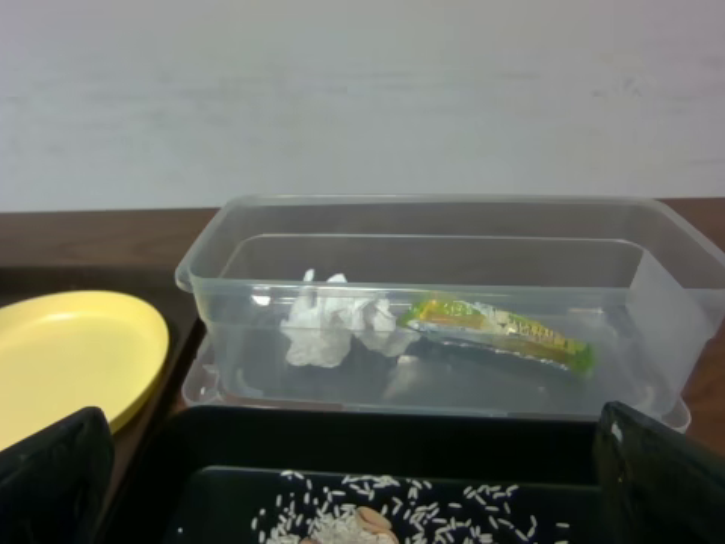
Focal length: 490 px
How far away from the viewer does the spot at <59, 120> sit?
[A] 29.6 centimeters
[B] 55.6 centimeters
B
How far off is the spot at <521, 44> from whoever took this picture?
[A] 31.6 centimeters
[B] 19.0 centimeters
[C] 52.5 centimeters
C
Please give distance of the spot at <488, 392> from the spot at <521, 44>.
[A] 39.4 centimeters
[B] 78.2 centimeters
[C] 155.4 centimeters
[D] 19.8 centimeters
A
